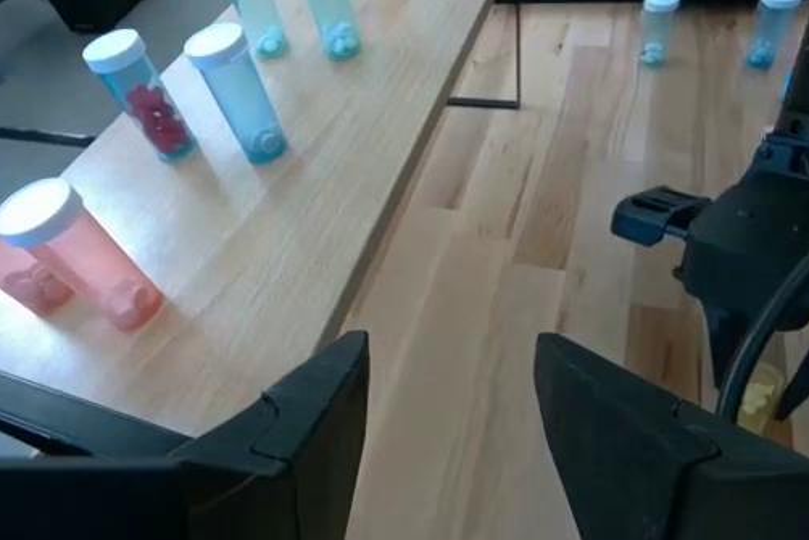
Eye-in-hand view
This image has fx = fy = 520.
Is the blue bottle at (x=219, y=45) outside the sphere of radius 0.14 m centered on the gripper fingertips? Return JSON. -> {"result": true}
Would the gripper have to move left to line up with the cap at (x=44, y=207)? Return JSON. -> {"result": true}
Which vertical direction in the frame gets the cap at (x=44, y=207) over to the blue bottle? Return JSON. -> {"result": "up"}
